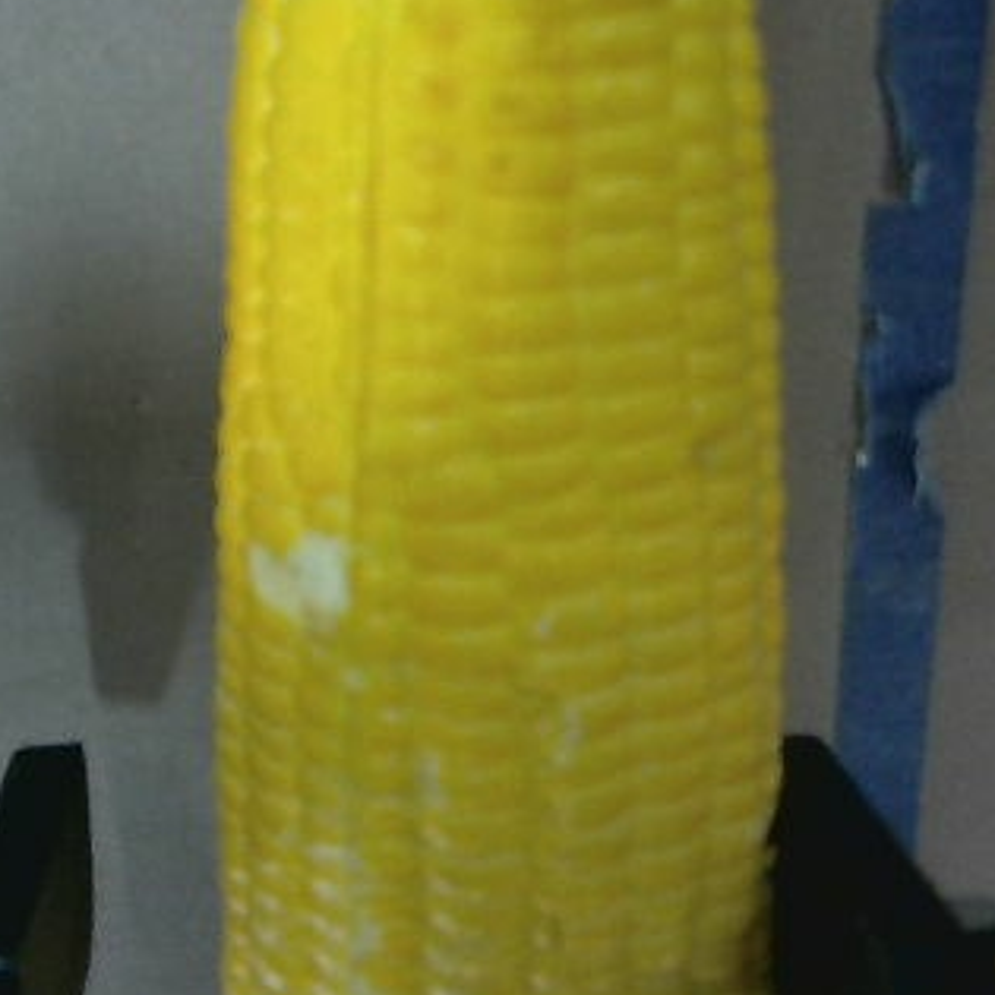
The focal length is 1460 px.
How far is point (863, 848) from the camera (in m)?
0.126
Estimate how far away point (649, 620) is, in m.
0.107
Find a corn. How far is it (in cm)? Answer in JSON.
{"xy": [500, 617], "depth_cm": 10.5}
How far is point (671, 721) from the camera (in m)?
0.109
